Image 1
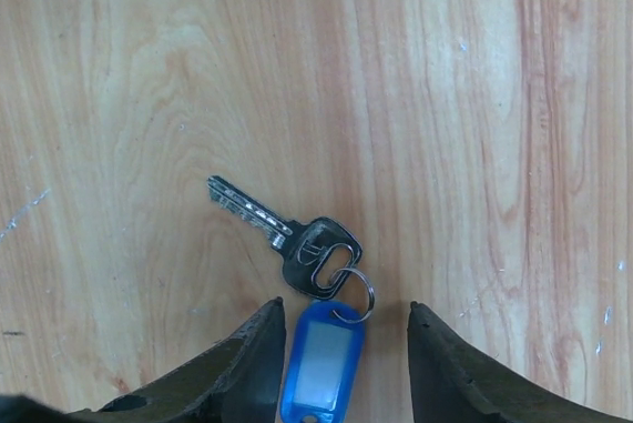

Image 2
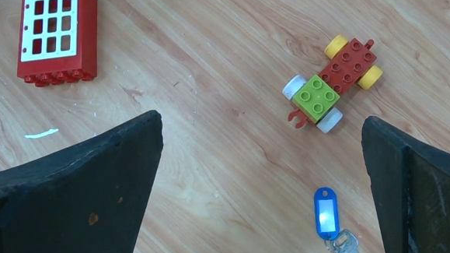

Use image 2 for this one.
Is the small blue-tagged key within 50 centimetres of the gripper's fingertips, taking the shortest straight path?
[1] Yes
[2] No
1

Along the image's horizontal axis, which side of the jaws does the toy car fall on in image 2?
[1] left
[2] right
2

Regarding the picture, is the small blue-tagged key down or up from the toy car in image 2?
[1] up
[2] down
2

